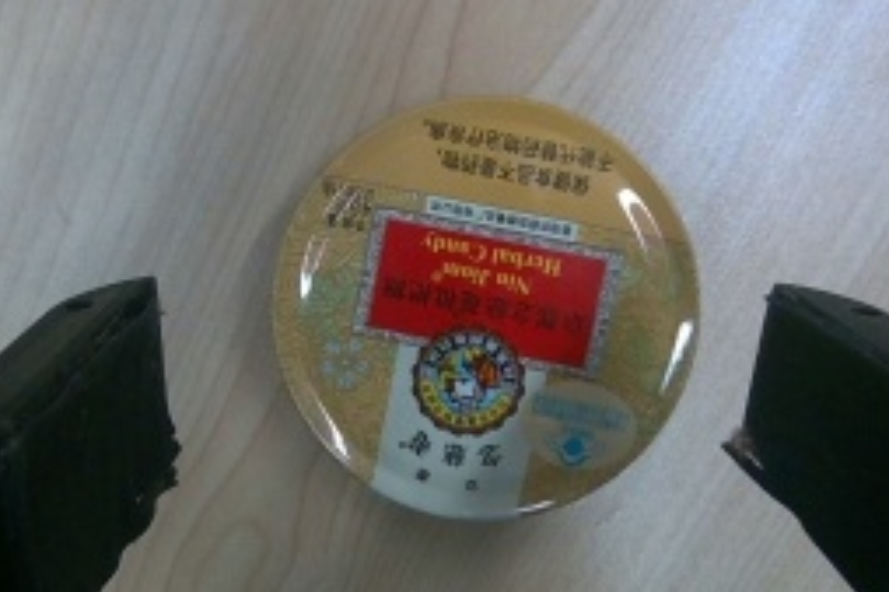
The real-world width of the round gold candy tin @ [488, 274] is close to 6.9cm.
